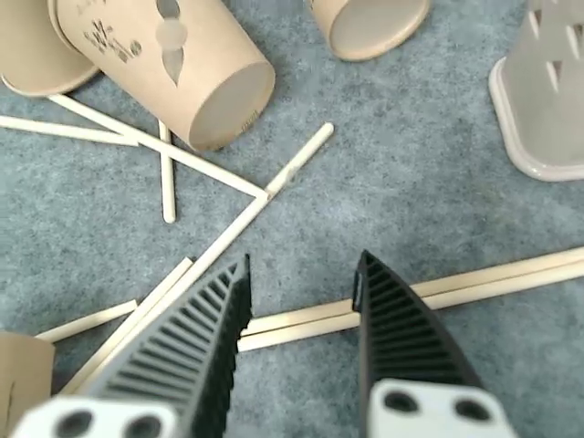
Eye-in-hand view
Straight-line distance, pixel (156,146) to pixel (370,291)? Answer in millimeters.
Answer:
142 millimeters
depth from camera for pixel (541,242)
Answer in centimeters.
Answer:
17.5 centimeters
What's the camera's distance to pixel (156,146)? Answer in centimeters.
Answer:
21.0 centimeters
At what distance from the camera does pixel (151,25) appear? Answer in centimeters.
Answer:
16.7 centimeters
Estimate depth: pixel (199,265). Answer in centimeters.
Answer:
18.5 centimeters
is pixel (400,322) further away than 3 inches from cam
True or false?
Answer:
True
